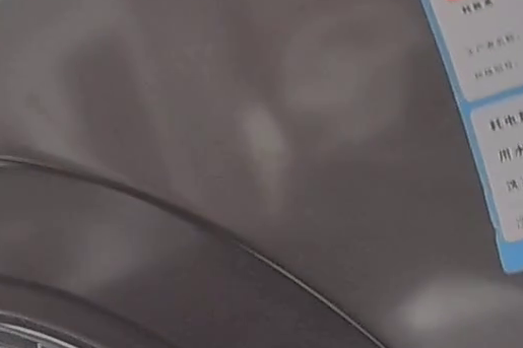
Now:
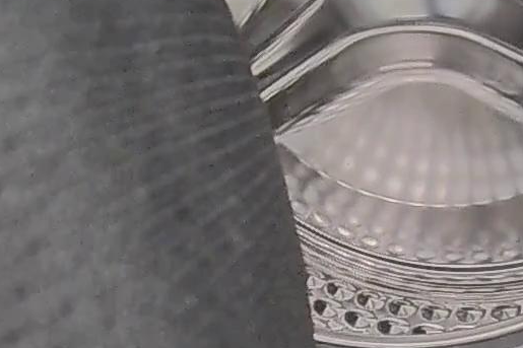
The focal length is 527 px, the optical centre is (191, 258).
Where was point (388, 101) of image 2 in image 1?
out of view
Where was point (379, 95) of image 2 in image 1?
out of view
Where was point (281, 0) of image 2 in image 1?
out of view
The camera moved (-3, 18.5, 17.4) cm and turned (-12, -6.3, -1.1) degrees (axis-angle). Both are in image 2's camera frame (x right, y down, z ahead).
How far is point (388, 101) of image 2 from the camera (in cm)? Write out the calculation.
In image 1: out of view, so can't triangulate
Depth ≈ 37.3 cm
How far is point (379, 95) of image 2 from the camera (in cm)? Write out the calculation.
In image 1: out of view, so can't triangulate
Depth ≈ 37.4 cm
